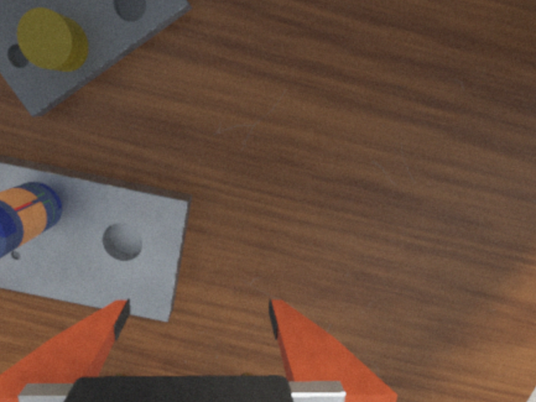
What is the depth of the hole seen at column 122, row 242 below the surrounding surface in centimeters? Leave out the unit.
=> 1.4
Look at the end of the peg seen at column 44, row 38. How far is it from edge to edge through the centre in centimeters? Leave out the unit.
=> 3.2
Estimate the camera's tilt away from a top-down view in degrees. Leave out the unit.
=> 15
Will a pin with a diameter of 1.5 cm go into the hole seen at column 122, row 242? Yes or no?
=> Yes
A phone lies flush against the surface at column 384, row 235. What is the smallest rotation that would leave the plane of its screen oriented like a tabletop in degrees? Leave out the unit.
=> 0
